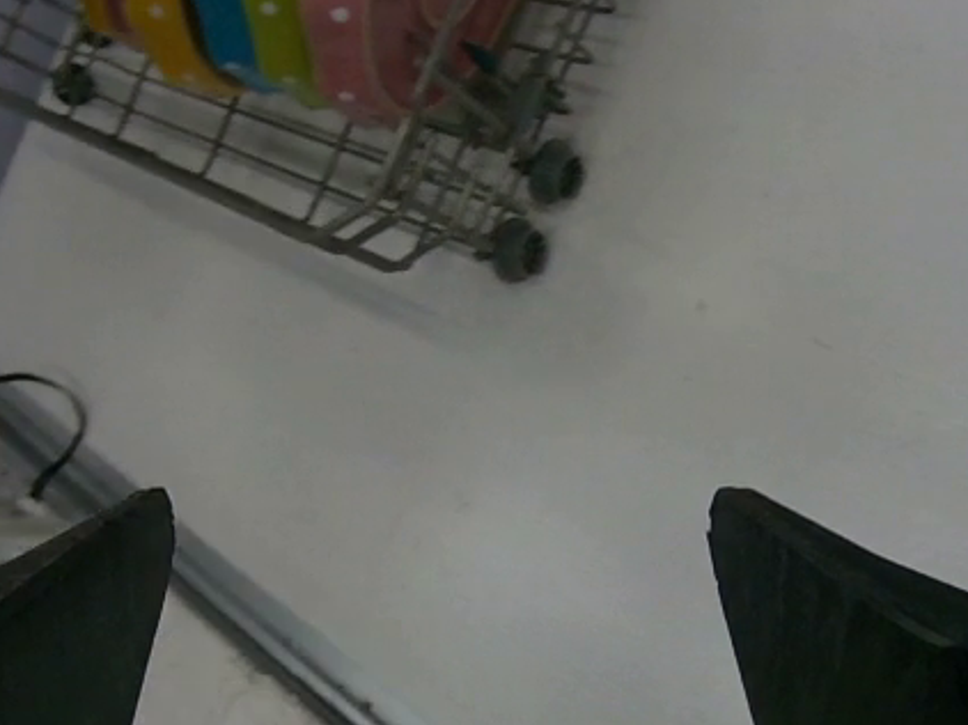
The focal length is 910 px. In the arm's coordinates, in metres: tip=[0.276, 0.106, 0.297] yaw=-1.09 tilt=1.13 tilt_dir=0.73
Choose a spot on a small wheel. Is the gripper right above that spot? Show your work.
Small wheel: pixel (521, 248)
Where the gripper would land: (764, 550)
Gap right in the picture ≈ -0.107 m
Gap up in the picture ≈ 0.161 m
Picture right, in the arm's axes = (cos(yaw), sin(yaw)) = (cos(-1.09), sin(-1.09)) = (0.462, -0.887)
Picture up, in the arm's axes = (-sin(yaw), cos(yaw)) = (0.887, 0.462)
Move = gap right × picture right + gap up × picture up = -0.107 × (0.462, -0.887) + 0.161 × (0.887, 0.462) = (0.093, 0.169) m
Goal = tip + move = (0.276, 0.106) + (0.093, 0.169) = (0.369, 0.275) m
Distance to move = √(0.093² + 0.169²) = 0.193 m
Lined up (within 0.02 m)? 0.193 ≥ 0.02, so no
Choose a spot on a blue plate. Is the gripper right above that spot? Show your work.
Blue plate: pixel (216, 1)
Where the gripper would land: (764, 550)
Gap right in the picture ≈ -0.203 m
Gap up in the picture ≈ 0.260 m
Picture right, in the arm's axes = (cos(yaw), sin(yaw)) = (cos(-1.09), sin(-1.09)) = (0.462, -0.887)
Picture up, in the arm's axes = (-sin(yaw), cos(yaw)) = (0.887, 0.462)
Move = gap right × picture right + gap up × picture up = -0.203 × (0.462, -0.887) + 0.260 × (0.887, 0.462) = (0.137, 0.300) m
Goal = tip + move = (0.276, 0.106) + (0.137, 0.300) = (0.413, 0.406) m
Distance to move = √(0.137² + 0.300²) = 0.330 m
Lined up (within 0.02 m)? 0.330 ≥ 0.02, so no
